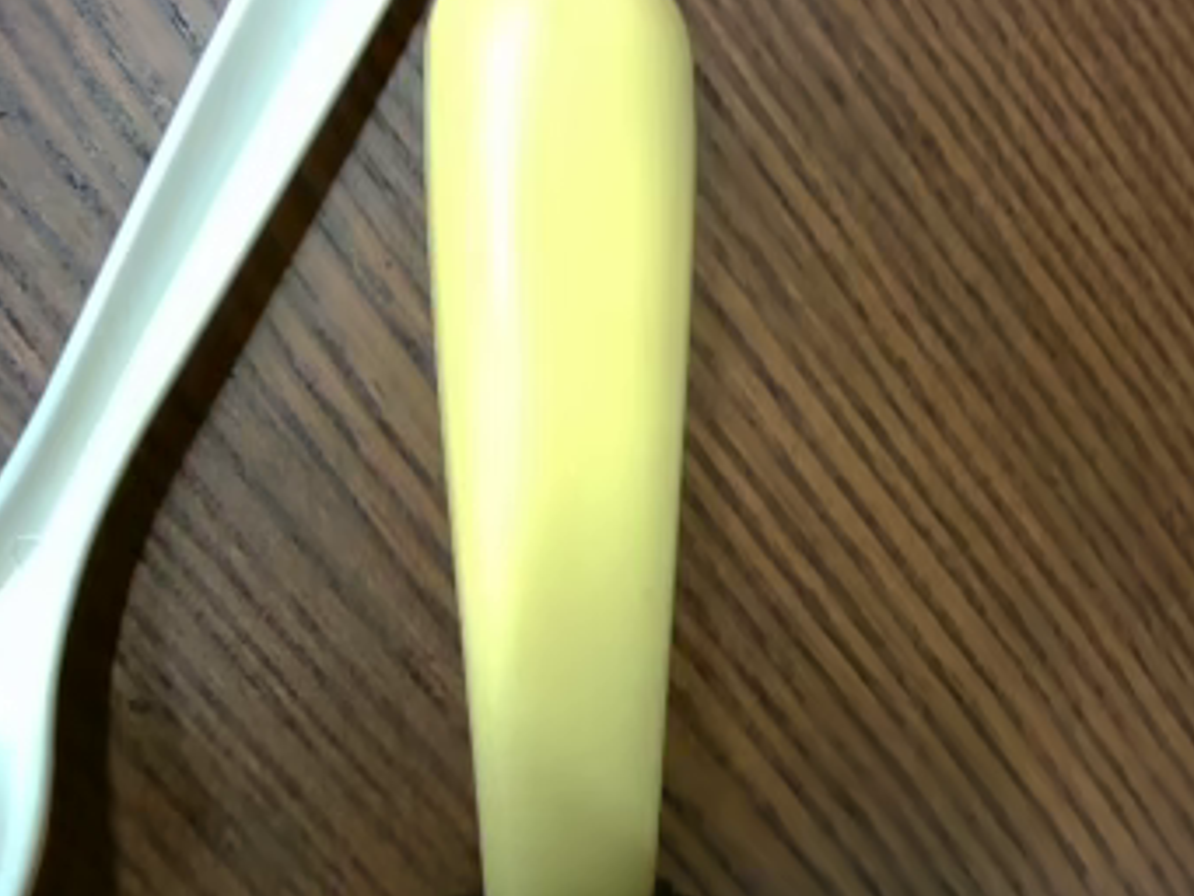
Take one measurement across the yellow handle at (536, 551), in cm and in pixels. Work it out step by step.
Real span ≈ 1.7 cm
Edges: (456, 551), (674, 551)
Apparent span = 674 - 456 = 218 px
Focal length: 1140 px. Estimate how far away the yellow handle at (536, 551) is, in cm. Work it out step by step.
Depth = focal length × real span / apparent span = 1140 × 1.7 / 218 = 8.9 cm
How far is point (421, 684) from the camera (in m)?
0.098
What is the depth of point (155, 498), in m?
0.094
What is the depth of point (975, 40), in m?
0.102
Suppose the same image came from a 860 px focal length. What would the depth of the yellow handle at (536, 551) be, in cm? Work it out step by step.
Depth = focal length × real span / apparent span = 860 × 1.7 / 218 = 6.7 cm
